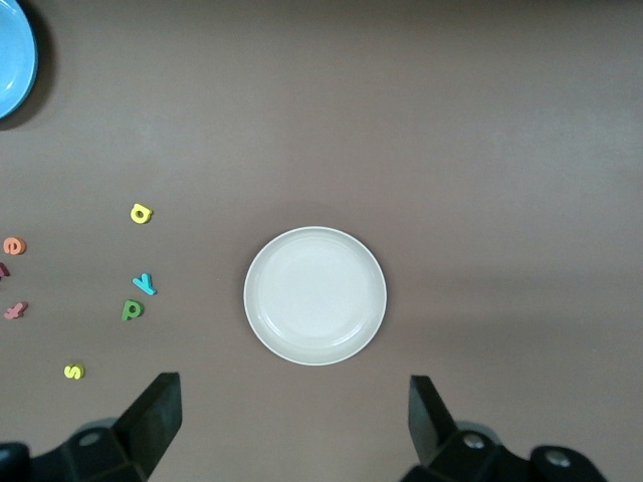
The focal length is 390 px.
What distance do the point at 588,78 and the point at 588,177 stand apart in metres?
0.131

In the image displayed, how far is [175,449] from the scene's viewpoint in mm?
597

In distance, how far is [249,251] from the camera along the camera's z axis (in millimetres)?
557

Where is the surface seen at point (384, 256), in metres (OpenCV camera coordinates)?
(0.085, 0.020, 0.552)

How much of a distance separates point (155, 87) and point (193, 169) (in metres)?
0.122

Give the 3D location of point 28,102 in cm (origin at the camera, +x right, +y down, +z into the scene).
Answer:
(-41.6, -19.7, 54.3)

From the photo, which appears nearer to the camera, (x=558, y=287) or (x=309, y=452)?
(x=558, y=287)

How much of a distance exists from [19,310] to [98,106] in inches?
12.69

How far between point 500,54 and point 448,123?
0.112 meters

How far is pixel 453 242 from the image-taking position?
547 mm

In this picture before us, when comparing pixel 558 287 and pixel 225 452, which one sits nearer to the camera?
pixel 558 287

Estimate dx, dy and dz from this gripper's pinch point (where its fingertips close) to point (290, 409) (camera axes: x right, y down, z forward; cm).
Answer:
(-3.9, 19.1, 41.9)

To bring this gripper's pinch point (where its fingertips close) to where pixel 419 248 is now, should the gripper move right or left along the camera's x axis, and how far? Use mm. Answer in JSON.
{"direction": "right", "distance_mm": 145}

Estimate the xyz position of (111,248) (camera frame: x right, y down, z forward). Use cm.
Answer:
(-31.0, 0.9, 56.3)

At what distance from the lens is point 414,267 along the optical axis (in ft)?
1.813

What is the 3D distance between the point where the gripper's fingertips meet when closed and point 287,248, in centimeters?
38.8

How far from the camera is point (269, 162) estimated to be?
0.542 metres

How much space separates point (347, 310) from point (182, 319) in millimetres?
243

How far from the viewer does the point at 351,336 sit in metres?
0.557

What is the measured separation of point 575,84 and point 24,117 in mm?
763

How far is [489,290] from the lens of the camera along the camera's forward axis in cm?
55.3

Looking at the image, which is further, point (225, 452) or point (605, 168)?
point (225, 452)

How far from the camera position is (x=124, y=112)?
54.0cm

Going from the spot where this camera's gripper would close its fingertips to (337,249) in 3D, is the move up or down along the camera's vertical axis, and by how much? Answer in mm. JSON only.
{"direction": "up", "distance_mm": 50}

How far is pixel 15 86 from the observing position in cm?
53.1
